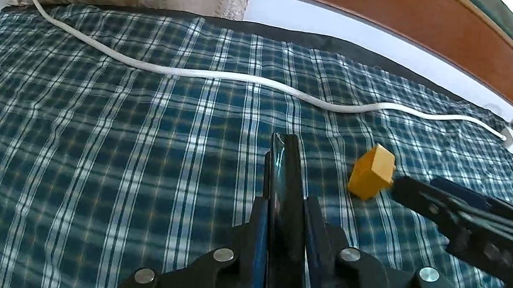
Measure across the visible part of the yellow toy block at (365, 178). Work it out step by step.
Actual size ≈ 4.4 cm
Edges: (349, 191), (394, 156)
Apparent size = √((394 - 349)² + (191 - 156)²) = 57 px
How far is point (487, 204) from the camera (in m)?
0.149
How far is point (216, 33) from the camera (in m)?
0.279
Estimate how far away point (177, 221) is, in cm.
14.0
